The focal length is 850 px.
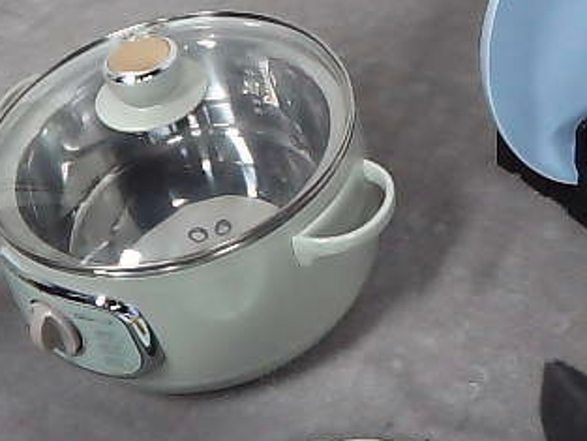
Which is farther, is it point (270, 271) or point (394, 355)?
point (394, 355)

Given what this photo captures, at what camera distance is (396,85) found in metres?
0.734

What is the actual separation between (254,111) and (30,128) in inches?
6.16

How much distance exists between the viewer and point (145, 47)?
0.490 m

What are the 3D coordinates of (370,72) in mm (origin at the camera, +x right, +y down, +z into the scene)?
(68, -132, 753)

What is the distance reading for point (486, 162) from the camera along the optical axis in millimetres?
654

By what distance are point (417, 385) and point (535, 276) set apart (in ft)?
0.374

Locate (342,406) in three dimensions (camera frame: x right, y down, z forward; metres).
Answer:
(0.030, 0.114, 0.531)

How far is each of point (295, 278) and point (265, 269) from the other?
0.024 metres

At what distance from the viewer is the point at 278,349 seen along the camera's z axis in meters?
0.518

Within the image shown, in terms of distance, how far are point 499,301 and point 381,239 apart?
97 mm

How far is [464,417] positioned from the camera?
0.514 metres

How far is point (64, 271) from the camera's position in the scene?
467 millimetres

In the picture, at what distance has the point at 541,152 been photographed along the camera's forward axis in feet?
1.922

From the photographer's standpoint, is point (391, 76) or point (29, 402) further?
point (391, 76)

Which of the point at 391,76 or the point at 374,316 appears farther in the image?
the point at 391,76

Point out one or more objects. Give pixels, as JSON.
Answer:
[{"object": "glass lid", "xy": [169, 139]}]

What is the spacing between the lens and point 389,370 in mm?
543
